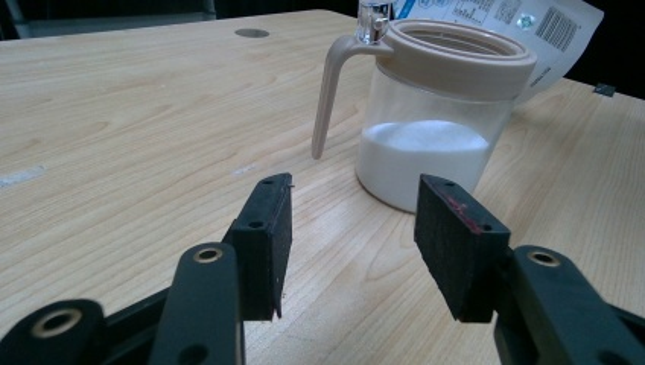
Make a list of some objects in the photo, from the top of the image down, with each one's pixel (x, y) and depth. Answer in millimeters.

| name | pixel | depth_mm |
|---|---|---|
| white plastic bag | [559, 32] | 274 |
| clear jar with handle | [443, 95] | 153 |

